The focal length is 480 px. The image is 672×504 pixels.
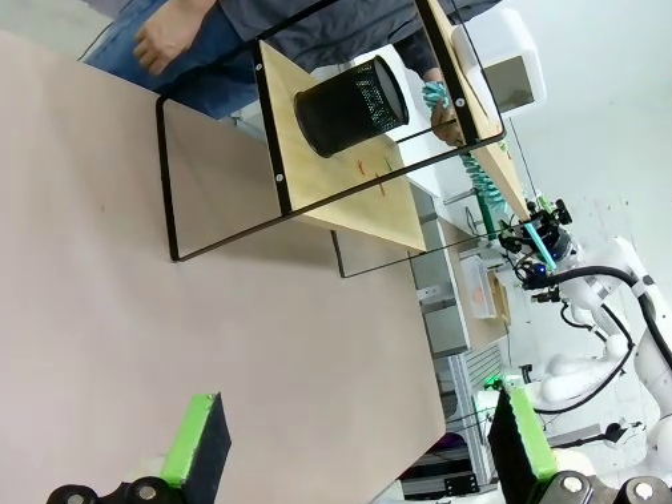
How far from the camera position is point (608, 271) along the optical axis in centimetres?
86.6

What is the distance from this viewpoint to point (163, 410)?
0.443 m

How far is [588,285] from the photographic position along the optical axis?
917 millimetres

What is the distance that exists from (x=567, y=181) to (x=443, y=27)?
4.319 metres

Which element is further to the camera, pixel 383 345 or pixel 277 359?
pixel 383 345

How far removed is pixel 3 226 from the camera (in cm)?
34.8

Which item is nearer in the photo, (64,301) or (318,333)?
(64,301)

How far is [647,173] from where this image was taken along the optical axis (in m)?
3.757

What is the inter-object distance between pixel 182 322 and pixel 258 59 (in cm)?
30.0

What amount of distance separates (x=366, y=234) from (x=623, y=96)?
434.3 centimetres

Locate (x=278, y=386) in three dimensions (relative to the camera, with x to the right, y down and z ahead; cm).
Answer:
(-7.8, 18.1, 62.6)

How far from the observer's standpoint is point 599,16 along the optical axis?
106.64 inches

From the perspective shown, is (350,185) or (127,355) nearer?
(127,355)

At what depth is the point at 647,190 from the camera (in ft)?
12.285

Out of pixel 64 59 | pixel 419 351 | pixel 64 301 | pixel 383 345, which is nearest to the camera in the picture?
pixel 64 301

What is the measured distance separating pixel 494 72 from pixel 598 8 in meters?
3.111

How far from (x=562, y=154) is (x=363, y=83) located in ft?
14.217

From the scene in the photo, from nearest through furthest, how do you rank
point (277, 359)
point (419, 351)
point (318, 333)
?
point (277, 359), point (318, 333), point (419, 351)

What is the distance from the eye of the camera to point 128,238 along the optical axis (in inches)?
18.90

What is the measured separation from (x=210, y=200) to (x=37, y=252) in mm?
276

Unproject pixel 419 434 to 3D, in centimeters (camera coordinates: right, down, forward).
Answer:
(18.7, 40.4, 100.3)

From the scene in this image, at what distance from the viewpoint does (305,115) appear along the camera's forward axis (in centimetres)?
51.8

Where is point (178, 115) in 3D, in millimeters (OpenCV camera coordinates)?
(-214, -189, 618)
